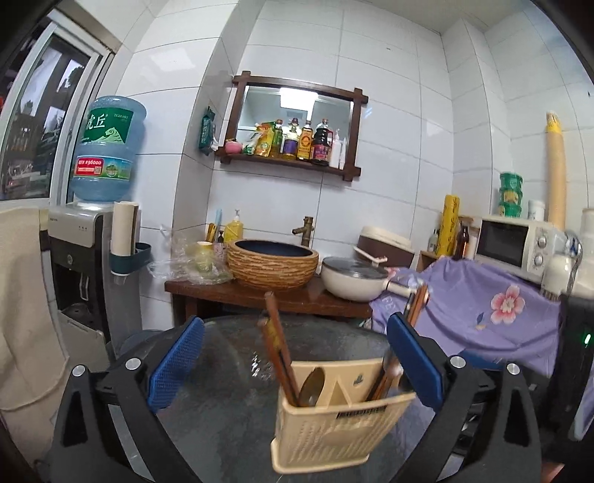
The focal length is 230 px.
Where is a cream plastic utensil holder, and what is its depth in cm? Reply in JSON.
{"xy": [333, 435], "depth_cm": 17.3}
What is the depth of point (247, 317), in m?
0.627
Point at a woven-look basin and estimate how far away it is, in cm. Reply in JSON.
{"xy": [263, 263], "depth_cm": 79.9}
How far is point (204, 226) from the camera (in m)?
1.159
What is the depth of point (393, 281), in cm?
86.1
